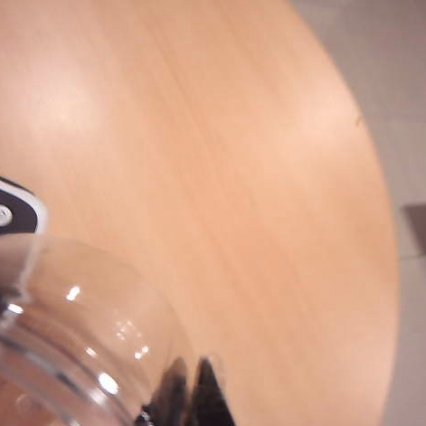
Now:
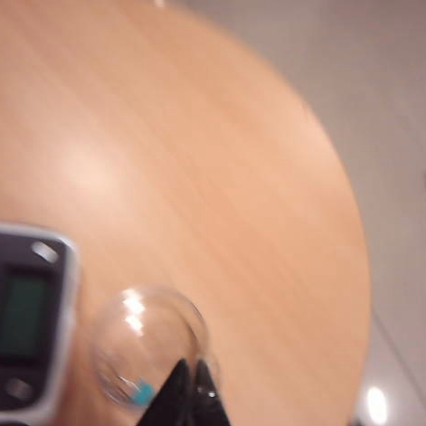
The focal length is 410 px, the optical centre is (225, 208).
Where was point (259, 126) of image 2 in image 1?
[313, 116]
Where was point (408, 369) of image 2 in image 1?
hidden
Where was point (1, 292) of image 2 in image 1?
out of view
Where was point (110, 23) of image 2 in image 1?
out of view
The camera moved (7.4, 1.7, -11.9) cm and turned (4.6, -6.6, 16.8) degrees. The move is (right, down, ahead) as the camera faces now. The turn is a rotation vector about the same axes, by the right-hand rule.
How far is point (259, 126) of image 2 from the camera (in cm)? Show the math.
In image 1: (313, 116)
Lens distortion: small
Without the rotation = (313, 116) rotated by (-4.6, 6.6, -16.8) degrees = (335, 119)
Parallax in x = 335 - 259 = 76 px
Pixels from centre = 335 - 225 = 110 px
Depth = (focal length · move right - pixels from centre · move ahead) / parallax = (410 · 7.4 - 110 · (-11.9)) / 76 = (3034 - (-1309)) / 76 = 4343 / 76 = 57.1 cm
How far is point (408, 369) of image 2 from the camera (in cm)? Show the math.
In image 1: hidden, so can't triangulate
Depth by eye ≈ 118.2 cm
